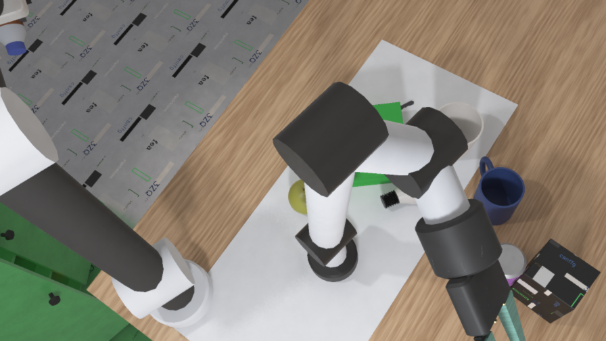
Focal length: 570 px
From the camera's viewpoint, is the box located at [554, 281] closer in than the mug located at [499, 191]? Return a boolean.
True
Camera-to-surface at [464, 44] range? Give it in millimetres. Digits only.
1122
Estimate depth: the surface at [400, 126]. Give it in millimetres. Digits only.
522
